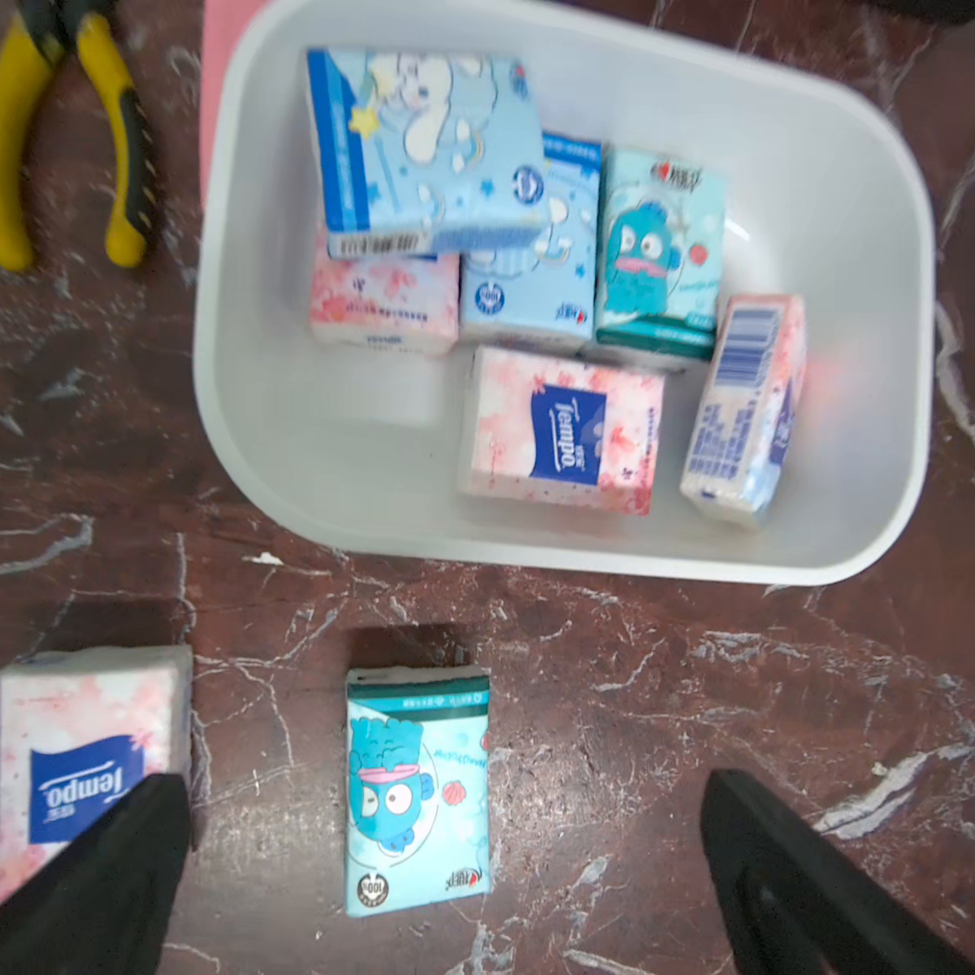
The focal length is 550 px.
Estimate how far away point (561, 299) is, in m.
0.206
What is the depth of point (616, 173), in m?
0.211
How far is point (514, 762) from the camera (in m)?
0.230
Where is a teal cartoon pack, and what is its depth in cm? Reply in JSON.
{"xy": [415, 712], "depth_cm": 19.5}
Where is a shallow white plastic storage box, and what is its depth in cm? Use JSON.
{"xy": [334, 428], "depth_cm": 21.5}
